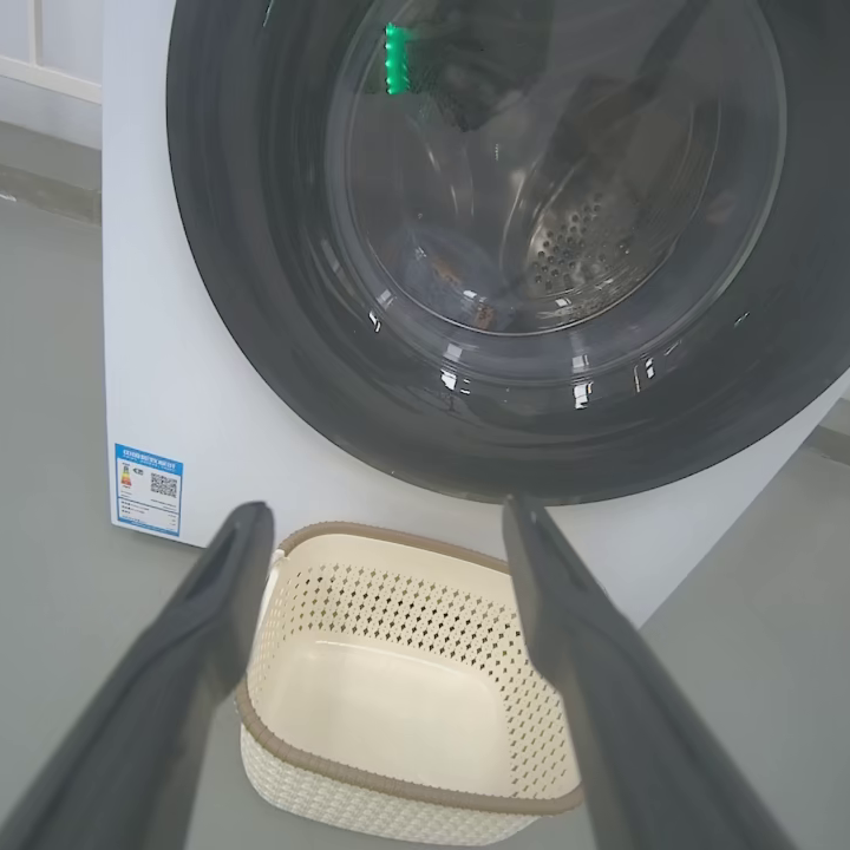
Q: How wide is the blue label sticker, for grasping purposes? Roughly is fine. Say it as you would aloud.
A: Sixty-four millimetres.
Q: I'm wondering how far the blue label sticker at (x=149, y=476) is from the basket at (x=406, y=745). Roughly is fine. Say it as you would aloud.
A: Three hundred thirty-four millimetres.
